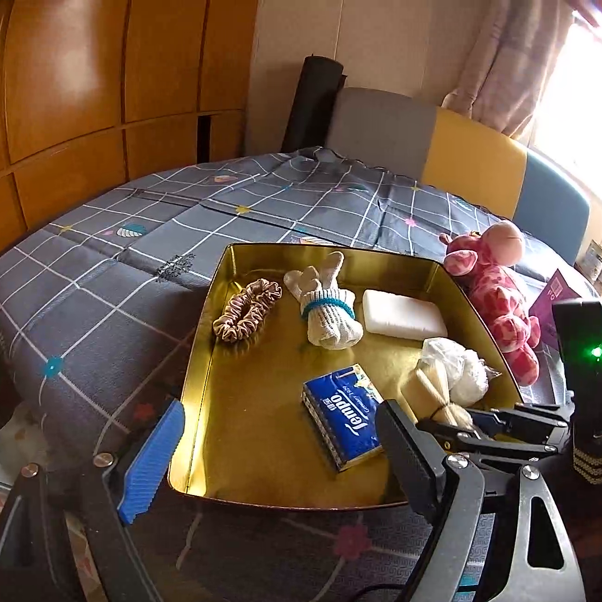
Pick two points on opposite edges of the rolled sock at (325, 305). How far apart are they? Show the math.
Physical span ≈ 5.6 cm
Edge pixels: (301, 316), (354, 294)
Apparent span = √((354 − 301)² + (316 − 294)²) = 57 px
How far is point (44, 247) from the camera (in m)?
0.386
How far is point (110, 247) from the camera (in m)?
0.390
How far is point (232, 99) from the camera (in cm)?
98.8
